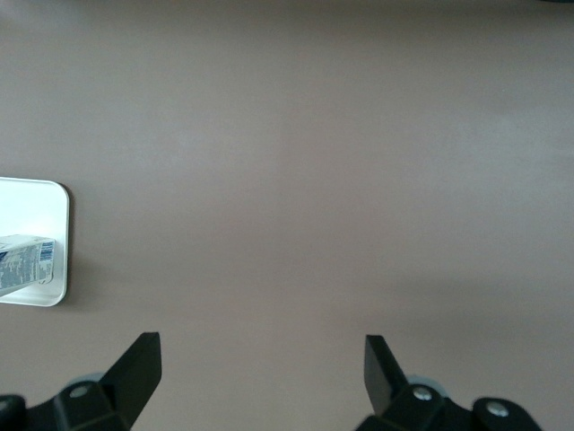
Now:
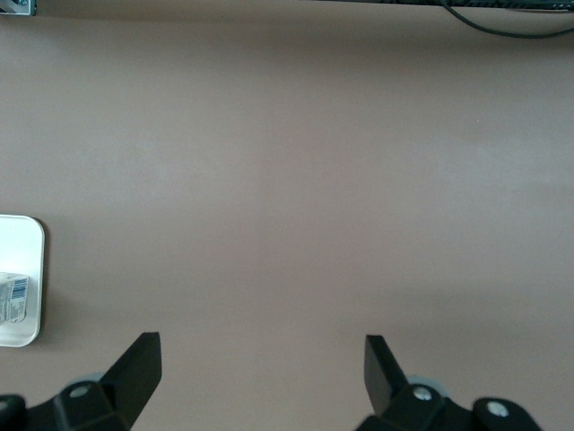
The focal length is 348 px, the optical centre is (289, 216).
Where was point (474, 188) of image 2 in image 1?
[497, 159]
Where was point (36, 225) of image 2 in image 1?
[61, 190]
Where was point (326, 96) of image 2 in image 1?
[349, 63]
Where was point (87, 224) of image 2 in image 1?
[110, 189]
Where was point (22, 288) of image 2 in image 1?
[49, 251]
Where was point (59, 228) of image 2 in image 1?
[83, 193]
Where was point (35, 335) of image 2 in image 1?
[62, 296]
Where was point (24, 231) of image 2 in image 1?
[50, 195]
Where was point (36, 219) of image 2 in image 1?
[61, 184]
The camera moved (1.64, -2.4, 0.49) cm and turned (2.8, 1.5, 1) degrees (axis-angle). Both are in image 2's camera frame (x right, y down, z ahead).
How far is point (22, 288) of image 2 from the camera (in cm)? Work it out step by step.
Match in image 1: (49, 251)
Lens distortion: small
Corrected for the turn = (49, 251) rotated by (-2.8, -1.5, -1) degrees = (34, 273)
Disparity in y = 273 - 288 = -15 px
Pixels from centre = 273 - 216 = 57 px
Depth = (focal length * move down - pixels from centre * move ahead) / disparity = (348 * (-2.4) - 57 * 0.49) / (-15) = (-835.2 - 27.93) / (-15) = -863.13 / (-15) = 57.5 cm
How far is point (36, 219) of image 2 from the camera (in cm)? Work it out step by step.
Match in image 1: (61, 184)
Lens distortion: small
Corrected for the turn = (61, 184) rotated by (-2.8, -1.5, -1) degrees = (48, 205)
Disparity in y = 205 - 219 = -14 px
Pixels from centre = 205 - 216 = -11 px
Depth = (focal length * move down - pixels from centre * move ahead) / disparity = (348 * (-2.4) - (-11) * 0.49) / (-14) = (-835.2 - (-5.39)) / (-14) = -829.81 / (-14) = 59.3 cm
